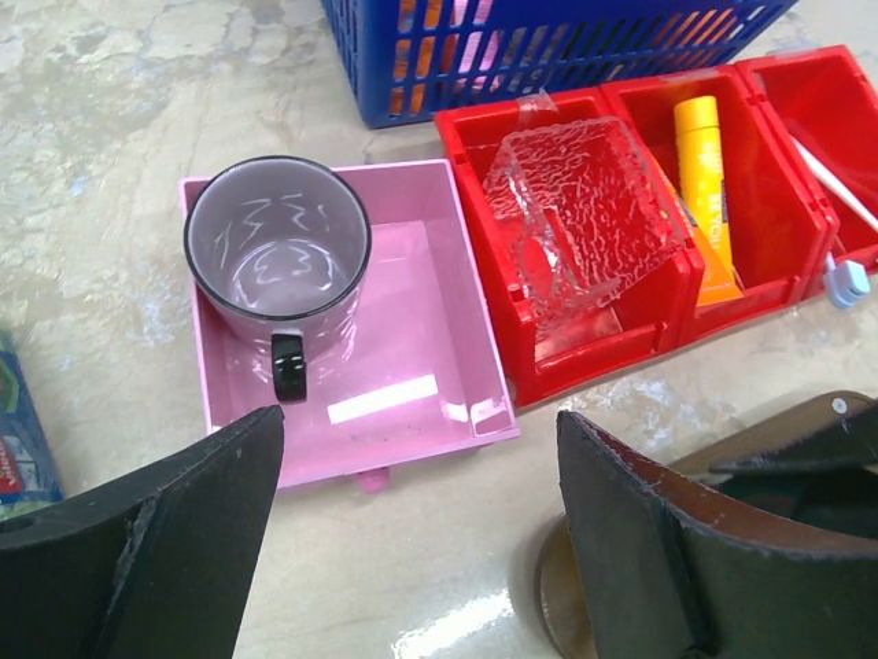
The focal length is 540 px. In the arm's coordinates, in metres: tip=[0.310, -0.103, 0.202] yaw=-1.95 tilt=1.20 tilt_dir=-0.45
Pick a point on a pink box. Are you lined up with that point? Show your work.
Pink box: at (399, 331)
Going straight down, the gripper lands at: (384, 466)
Offset right in the picture ≈ 0.012 m
Offset up in the picture ≈ 0.093 m
Picture right, in the arm's axes = (cos(yaw), sin(yaw)) = (cos(-1.95), sin(-1.95)) = (-0.370, -0.929)
Picture up, in the arm's axes = (-sin(yaw), cos(yaw)) = (0.929, -0.370)
Move = offset right × picture right + offset up × picture up = 0.012 × (-0.370, -0.929) + 0.093 × (0.929, -0.370) = (0.082, -0.046) m
Goal = tip + move = (0.310, -0.103) + (0.082, -0.046) = (0.392, -0.149) m
Distance to move = √(0.082² + (-0.046)²) = 0.094 m
Lined up (within 0.02 m)? 0.094 ≥ 0.02, so no
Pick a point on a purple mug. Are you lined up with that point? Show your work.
Purple mug: at (277, 253)
Going straight down, the gripper lands at: (384, 466)
Offset right in the picture ≈ -0.068 m
Offset up in the picture ≈ 0.132 m
Picture right, in the arm's axes = (cos(yaw), sin(yaw)) = (cos(-1.95), sin(-1.95)) = (-0.370, -0.929)
Picture up, in the arm's axes = (-sin(yaw), cos(yaw)) = (0.929, -0.370)
Move = offset right × picture right + offset up × picture up = -0.068 × (-0.370, -0.929) + 0.132 × (0.929, -0.370) = (0.148, 0.014) m
Goal = tip + move = (0.310, -0.103) + (0.148, 0.014) = (0.458, -0.089) m
Distance to move = √(0.148² + 0.014²) = 0.149 m
Lined up (within 0.02 m)? 0.149 ≥ 0.02, so no
